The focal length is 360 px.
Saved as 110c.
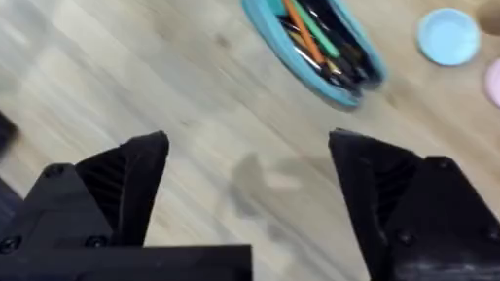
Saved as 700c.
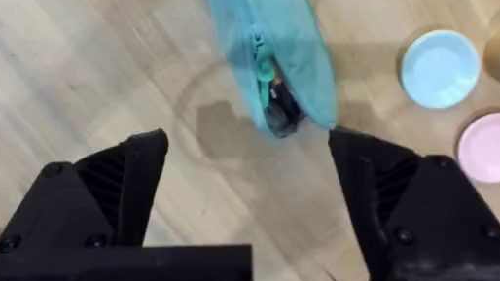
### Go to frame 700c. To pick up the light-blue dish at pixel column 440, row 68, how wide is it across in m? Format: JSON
{"estimate_m": 0.082}

